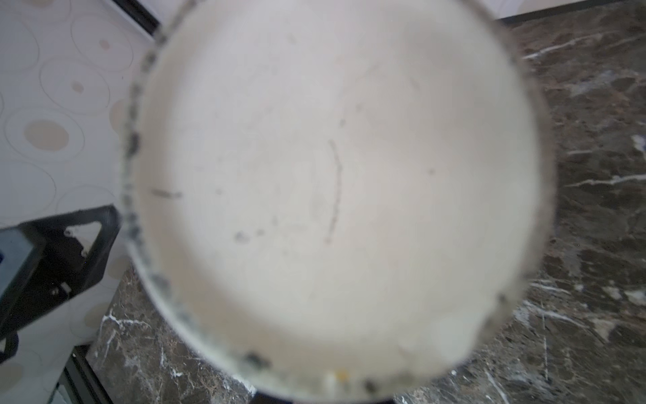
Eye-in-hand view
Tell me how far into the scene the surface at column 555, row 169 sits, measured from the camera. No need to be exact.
0.24 m
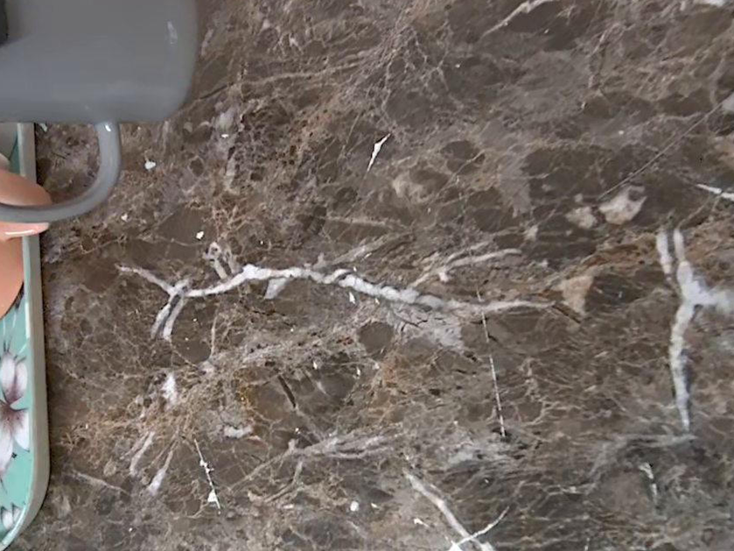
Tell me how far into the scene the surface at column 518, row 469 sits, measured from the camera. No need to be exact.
0.23 m
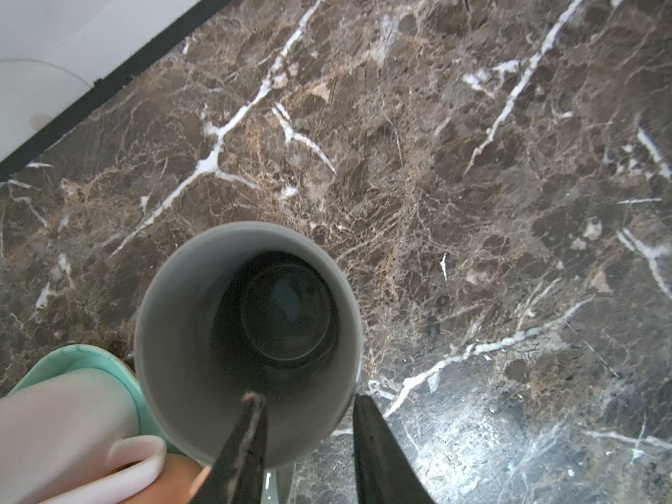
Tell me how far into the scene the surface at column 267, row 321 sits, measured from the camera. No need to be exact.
0.20 m
